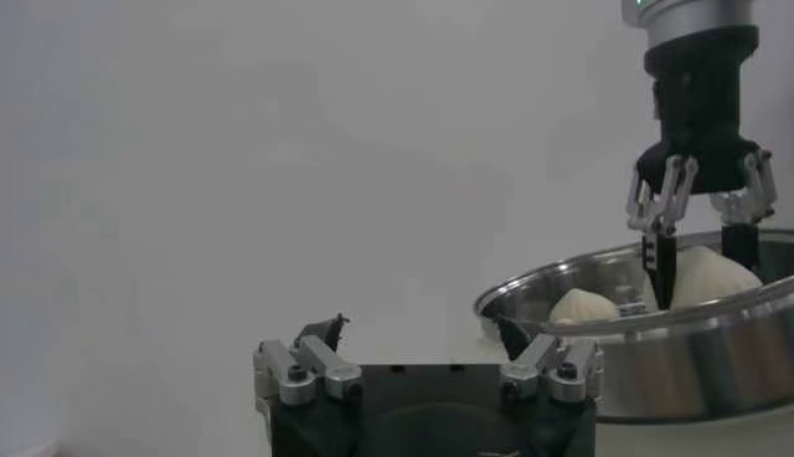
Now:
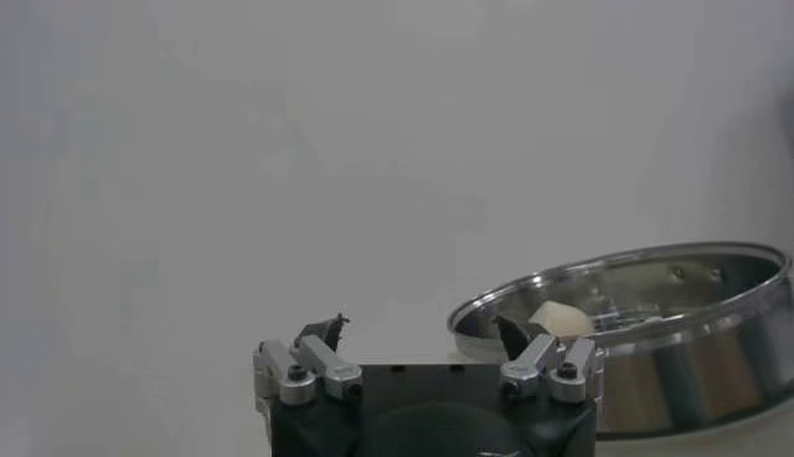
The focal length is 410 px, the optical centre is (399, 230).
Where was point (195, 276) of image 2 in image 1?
[221, 263]
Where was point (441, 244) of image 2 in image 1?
[463, 233]
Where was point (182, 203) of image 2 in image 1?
[209, 191]
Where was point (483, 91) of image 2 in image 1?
[506, 78]
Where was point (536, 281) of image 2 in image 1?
[562, 268]
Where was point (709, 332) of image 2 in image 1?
[747, 317]
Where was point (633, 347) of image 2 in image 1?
[666, 331]
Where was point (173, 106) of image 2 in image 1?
[199, 96]
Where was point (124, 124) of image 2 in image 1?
[153, 115]
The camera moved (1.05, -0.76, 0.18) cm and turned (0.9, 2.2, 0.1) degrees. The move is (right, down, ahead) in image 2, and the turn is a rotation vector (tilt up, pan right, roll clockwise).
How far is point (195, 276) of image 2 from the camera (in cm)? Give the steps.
Same point in image 1: (221, 263)
Lens distortion: small
Corrected for the turn = (221, 263) rotated by (-0.9, -2.2, -0.1) degrees = (202, 270)
Shift in x = 202 - 195 = 7 px, too small to triangulate
Estimated depth ≈ 63.3 cm
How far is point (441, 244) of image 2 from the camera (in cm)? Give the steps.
Same point in image 1: (463, 233)
Lens distortion: small
Corrected for the turn = (463, 233) rotated by (-0.9, -2.2, -0.1) degrees = (447, 239)
Shift in x = 447 - 441 = 6 px, too small to triangulate
Estimated depth ≈ 68.8 cm
